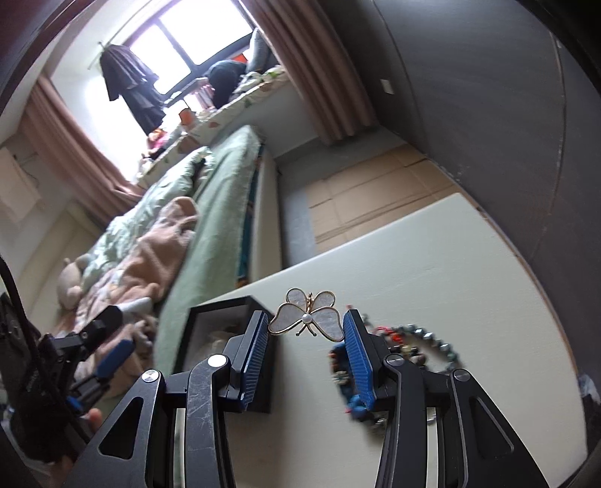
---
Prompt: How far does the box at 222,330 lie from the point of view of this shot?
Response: 26.7 cm

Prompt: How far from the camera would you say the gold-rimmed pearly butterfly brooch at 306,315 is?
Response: 11.9 cm

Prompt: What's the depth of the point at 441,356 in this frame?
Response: 15.8 cm

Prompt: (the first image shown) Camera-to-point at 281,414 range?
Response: 19.2 cm

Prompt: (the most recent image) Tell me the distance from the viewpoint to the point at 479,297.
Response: 16.6 cm

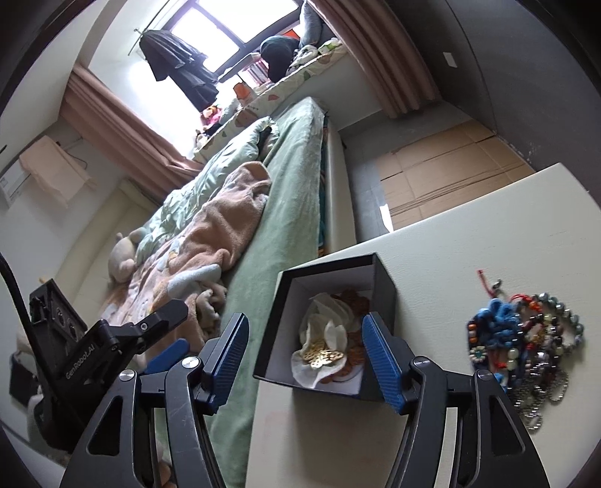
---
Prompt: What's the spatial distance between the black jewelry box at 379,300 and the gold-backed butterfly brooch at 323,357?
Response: 7.4 cm

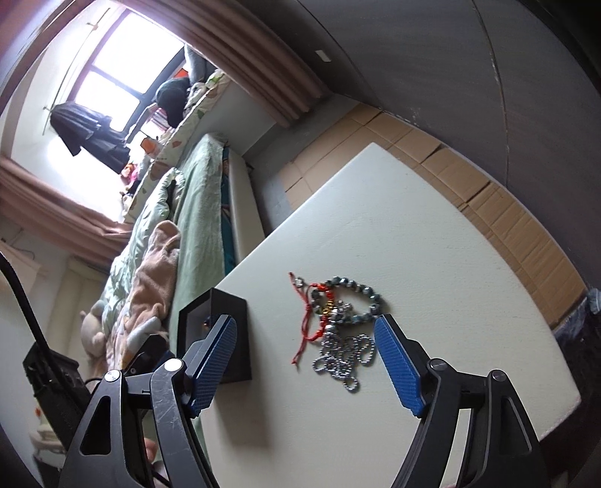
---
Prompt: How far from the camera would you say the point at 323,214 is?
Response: 28.0 cm

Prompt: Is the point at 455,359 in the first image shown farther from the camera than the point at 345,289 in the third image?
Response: no

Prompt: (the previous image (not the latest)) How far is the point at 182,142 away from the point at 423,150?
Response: 196.0 cm

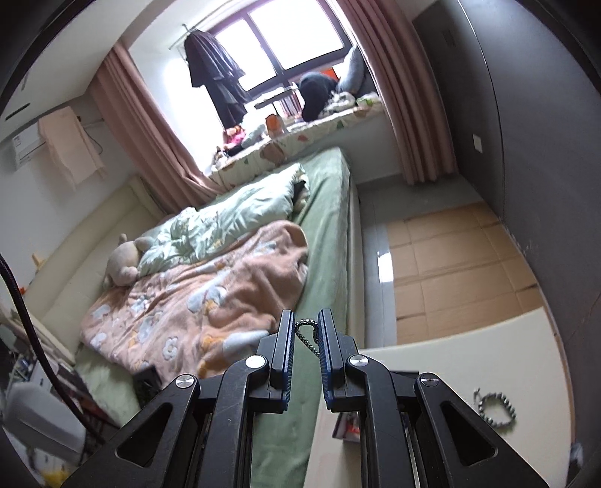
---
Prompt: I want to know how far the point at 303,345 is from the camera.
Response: 45.4 cm

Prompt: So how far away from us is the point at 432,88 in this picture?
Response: 97.0 cm

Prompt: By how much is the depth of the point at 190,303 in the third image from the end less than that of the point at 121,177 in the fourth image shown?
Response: 135.9 cm

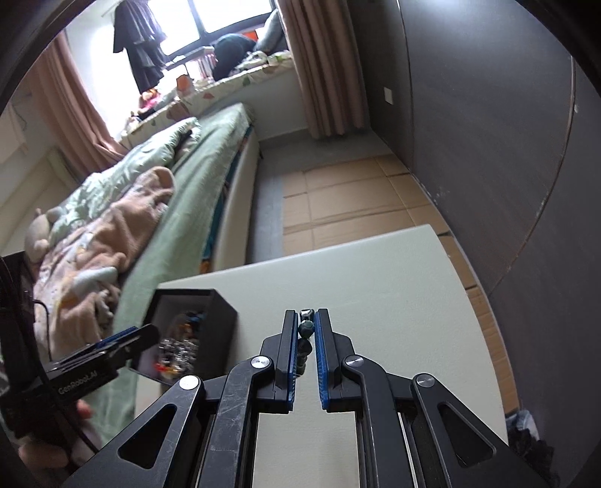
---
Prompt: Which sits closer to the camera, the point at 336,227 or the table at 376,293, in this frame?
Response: the table at 376,293

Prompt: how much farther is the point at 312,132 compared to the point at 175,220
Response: 91.2 cm

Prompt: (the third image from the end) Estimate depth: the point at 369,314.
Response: 18.9 cm

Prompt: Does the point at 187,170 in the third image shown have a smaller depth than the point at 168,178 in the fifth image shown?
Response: no

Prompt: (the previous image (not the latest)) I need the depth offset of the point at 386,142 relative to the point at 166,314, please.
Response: 76.0 cm

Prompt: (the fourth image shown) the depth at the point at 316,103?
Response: 151.5 cm

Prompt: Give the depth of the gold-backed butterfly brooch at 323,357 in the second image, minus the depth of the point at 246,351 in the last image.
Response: -4.8 cm

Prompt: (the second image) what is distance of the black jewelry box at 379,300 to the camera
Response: 17.0 cm

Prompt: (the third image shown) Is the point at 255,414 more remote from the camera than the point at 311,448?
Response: yes

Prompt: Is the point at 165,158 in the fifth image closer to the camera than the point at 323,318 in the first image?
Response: no

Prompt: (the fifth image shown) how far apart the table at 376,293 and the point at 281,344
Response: 17.8 cm

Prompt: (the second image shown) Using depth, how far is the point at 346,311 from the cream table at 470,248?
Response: 13.8 cm

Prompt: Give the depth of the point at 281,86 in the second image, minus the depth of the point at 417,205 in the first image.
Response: 41.0 cm

